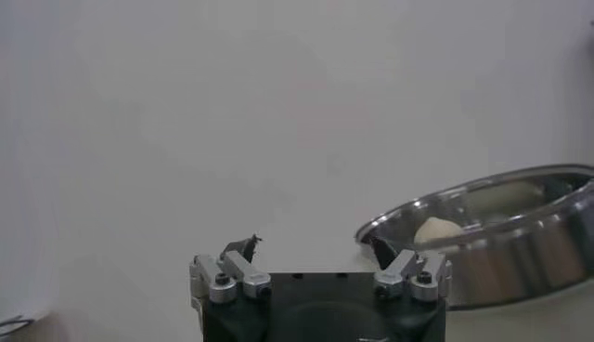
**What's the distance from my viewpoint to point (576, 91)? Tell me briefly.**
Maybe 85.3 cm.

**Give an estimate of the distance between point (576, 91) and point (303, 54). Tell me briefly.**
About 78.5 cm, straight-line.

**between point (475, 294) and point (303, 54) which is further from camera
Tell me briefly.**
Point (303, 54) is further.

**What's the camera's distance to point (210, 238)? Tell me briefly.**
Somewhere near 65.4 cm.

